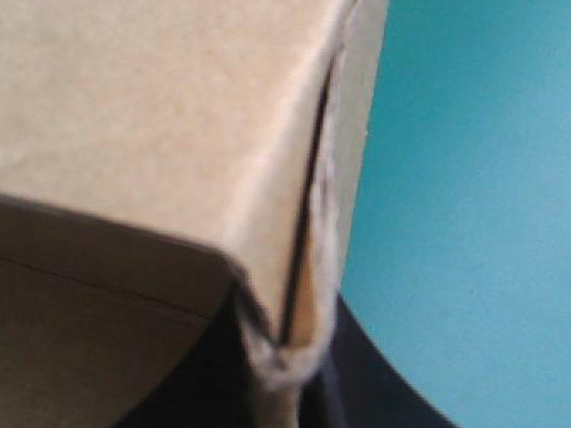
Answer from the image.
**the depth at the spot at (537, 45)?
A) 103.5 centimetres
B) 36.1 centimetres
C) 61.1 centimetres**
B

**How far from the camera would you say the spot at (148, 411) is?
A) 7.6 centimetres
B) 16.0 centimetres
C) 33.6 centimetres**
A

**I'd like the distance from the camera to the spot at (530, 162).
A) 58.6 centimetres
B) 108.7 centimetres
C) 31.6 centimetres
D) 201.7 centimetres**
C

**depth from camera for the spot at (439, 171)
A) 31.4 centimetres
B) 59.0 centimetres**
A

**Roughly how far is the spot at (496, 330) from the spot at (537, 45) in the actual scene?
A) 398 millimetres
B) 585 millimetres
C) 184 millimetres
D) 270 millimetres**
C

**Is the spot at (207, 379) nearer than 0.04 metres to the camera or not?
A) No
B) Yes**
A

